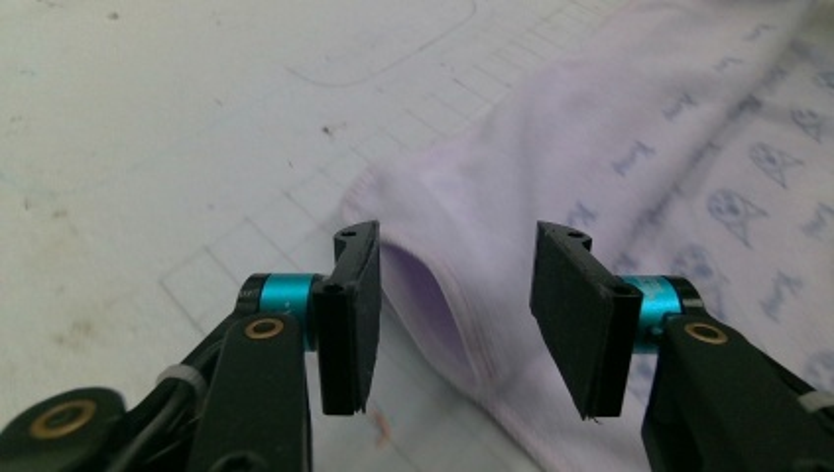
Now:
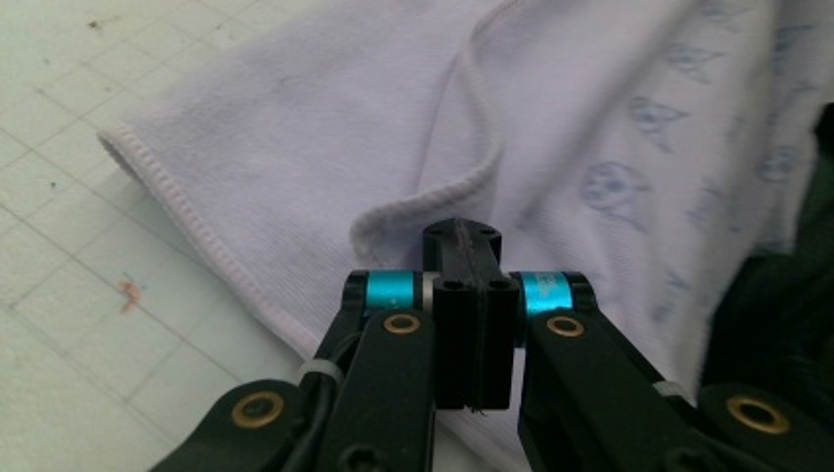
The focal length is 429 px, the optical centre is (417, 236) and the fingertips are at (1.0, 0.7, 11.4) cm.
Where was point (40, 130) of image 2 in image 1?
[290, 236]
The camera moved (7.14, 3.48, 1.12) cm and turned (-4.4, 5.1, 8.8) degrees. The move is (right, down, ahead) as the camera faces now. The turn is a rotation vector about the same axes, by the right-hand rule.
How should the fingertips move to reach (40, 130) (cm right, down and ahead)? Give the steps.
Same point in image 1: (290, 236)
Lens distortion: small
Without the rotation = (290, 236) rotated by (4.4, -5.1, -8.8) degrees = (246, 226)
Shift in x = 246 − 40 = 206 px
Pixels from centre = 246 − 417 = -171 px
Depth = (focal length × move right − pixels from centre × move ahead) ÷ shift = (429 × 7.14 − (-171) × 1.12) ÷ 206 = (3063.06 − (-191.52)) ÷ 206 = 3254.58 ÷ 206 = 15.8 cm
Right of the camera ≈ -14.1 cm
Down from the camera ≈ -3.9 cm
Offset = (right, down, depth) − fingertips = (-14.1, -3.9, 15.8) − (1.0, 0.7, 11.4) = (-15.1, -4.6, 4.4) cm
If I closed now, would that point be between the fingertips? no
